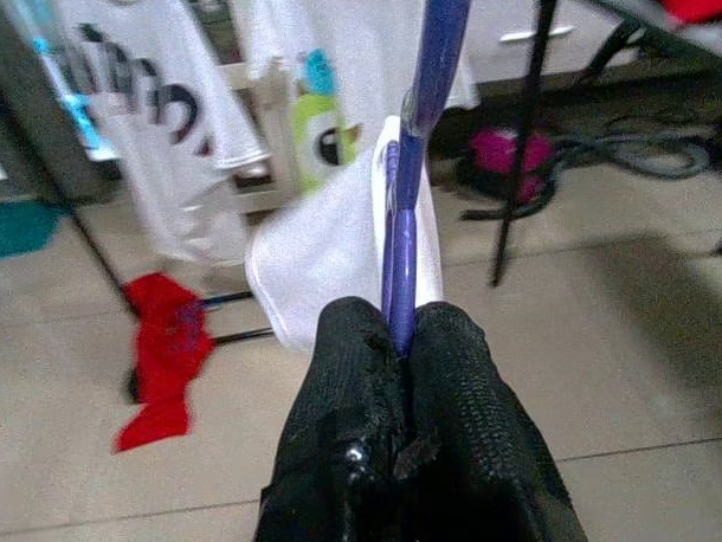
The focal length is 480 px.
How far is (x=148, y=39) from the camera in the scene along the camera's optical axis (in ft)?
2.094

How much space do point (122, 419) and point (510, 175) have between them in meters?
0.894

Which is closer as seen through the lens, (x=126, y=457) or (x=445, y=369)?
(x=445, y=369)

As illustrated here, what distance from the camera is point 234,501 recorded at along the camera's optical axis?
2.684 ft

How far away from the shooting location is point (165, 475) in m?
0.856

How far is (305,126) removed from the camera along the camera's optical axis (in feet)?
2.858

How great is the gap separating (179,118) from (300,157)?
0.278 metres

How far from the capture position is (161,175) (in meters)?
0.806

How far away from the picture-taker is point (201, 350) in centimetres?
101.0

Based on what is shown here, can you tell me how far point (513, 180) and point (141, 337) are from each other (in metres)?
0.825

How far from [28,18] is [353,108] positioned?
1.039 meters

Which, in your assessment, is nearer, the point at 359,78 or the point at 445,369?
the point at 445,369

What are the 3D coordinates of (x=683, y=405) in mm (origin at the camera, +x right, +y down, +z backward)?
(586, 244, -872)

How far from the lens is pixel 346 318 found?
8.2 cm

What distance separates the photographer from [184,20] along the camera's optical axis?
23.32 inches

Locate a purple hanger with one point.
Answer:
(421,147)

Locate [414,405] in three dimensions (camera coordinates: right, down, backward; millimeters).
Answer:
(8, 19, -69)

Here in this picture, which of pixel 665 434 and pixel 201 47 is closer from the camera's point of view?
pixel 201 47
